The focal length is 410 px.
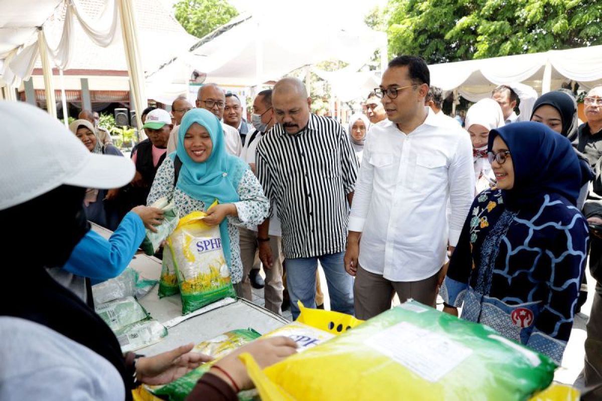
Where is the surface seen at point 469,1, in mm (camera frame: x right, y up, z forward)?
(7617, 9024, 18641)

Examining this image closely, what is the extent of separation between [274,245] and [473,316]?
201 cm

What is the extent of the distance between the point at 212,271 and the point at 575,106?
245 centimetres

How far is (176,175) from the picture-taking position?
234 cm

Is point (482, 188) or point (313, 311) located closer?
point (313, 311)

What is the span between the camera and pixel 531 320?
155 cm

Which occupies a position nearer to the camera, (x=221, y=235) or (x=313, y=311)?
(x=313, y=311)

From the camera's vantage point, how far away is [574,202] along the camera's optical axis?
1622 millimetres

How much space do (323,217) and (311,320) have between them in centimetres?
147

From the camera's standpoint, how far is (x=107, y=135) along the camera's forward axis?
6.38m

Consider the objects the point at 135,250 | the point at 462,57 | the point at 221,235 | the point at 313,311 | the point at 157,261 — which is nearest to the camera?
the point at 313,311

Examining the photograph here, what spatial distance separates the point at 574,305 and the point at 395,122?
122 cm

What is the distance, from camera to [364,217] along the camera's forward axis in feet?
8.01

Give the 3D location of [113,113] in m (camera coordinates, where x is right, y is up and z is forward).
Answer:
(-11.60, 5.40, 25.42)

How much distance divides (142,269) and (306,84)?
8.62 metres

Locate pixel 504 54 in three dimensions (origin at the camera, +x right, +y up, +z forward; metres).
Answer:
(8.16, 5.84, 16.52)

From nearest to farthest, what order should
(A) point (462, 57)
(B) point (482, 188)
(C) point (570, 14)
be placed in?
1. (B) point (482, 188)
2. (C) point (570, 14)
3. (A) point (462, 57)

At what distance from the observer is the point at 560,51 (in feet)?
33.9

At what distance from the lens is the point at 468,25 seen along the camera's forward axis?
734 inches

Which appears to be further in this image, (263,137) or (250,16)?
(250,16)

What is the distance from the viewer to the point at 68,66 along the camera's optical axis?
9219mm

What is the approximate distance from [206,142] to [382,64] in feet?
19.7

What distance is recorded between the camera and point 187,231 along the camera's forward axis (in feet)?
5.92
